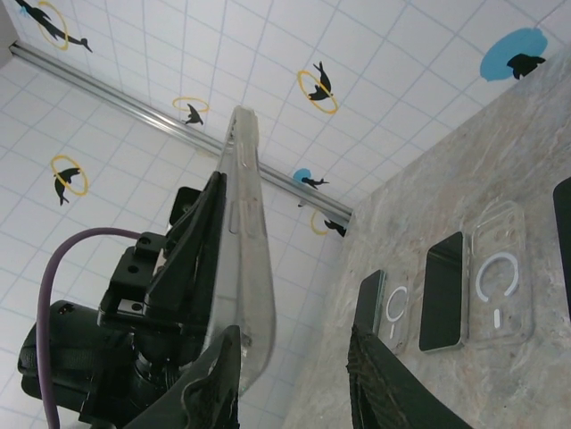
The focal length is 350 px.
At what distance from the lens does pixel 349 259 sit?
79.3 cm

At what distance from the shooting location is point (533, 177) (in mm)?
377

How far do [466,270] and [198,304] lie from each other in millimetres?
322

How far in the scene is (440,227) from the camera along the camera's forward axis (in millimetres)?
505

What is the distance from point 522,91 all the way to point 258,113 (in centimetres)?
49.9

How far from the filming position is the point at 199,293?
8.07 inches

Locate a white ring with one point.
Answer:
[500, 273]

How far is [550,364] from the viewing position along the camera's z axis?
27.0 cm

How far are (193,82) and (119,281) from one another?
65.5cm

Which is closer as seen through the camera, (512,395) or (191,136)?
(512,395)

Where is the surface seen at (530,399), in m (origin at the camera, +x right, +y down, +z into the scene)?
(0.190, 0.145, 0.272)

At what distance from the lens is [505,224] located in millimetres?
383

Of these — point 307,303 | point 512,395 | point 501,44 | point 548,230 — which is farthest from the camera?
point 307,303

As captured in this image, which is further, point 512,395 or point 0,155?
point 0,155

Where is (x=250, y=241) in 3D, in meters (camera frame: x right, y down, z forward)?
(-0.014, 0.010, 0.125)

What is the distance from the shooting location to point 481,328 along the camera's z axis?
0.348 metres

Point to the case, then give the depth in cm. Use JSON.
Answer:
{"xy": [245, 241], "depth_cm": 12.4}

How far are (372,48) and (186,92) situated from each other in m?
0.453

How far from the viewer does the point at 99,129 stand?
870 mm

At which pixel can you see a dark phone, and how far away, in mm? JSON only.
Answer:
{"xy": [443, 290], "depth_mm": 416}
